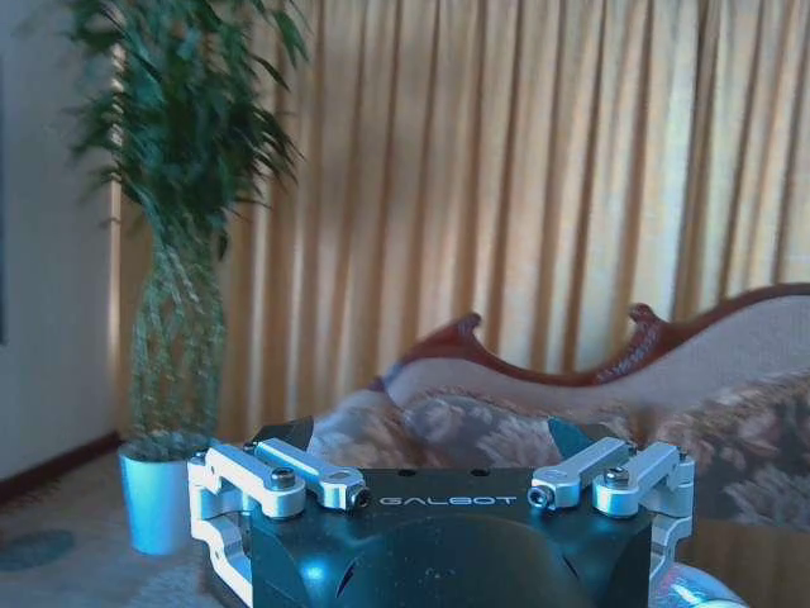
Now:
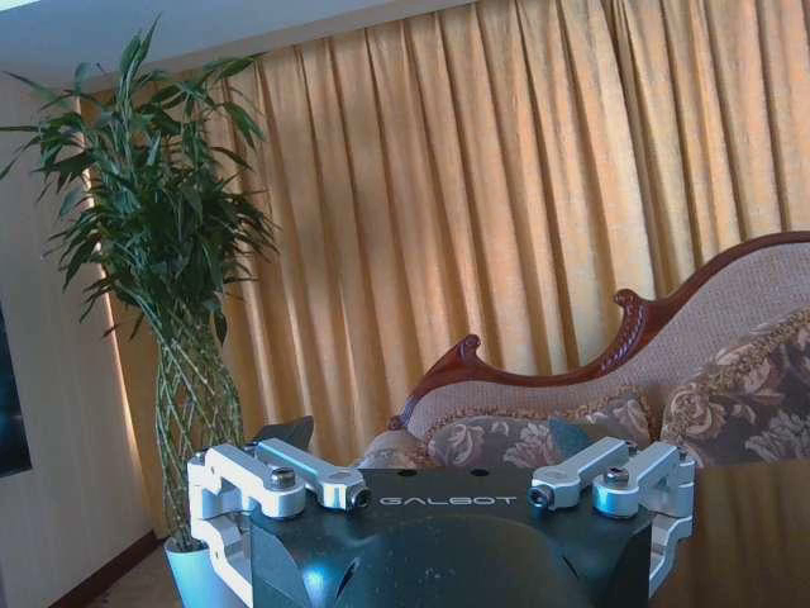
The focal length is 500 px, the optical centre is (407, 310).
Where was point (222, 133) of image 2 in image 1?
[265, 43]
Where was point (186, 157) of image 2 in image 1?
[222, 60]
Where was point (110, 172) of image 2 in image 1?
[139, 56]
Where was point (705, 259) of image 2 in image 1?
[730, 292]
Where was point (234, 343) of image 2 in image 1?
[233, 266]
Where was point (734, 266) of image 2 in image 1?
[760, 307]
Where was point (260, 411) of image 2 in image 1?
[245, 339]
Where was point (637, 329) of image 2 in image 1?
[643, 347]
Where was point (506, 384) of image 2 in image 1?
[497, 371]
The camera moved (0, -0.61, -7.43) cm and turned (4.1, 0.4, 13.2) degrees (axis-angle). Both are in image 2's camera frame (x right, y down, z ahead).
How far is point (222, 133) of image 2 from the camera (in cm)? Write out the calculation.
Same point in image 1: (265, 43)
Lens distortion: small
Without the rotation = (265, 43) rotated by (-4.1, -0.4, -13.2) degrees = (214, 125)
Disparity in x = 214 - 222 = -8 px, too small to triangulate
Estimated depth: about 243.8 cm
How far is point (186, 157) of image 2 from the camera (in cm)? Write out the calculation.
Same point in image 1: (222, 60)
Lens distortion: small
Without the rotation = (222, 60) rotated by (-4.1, -0.4, -13.2) degrees = (177, 150)
Disparity in x = 177 - 186 = -9 px, too small to triangulate
Estimated depth: about 187.3 cm
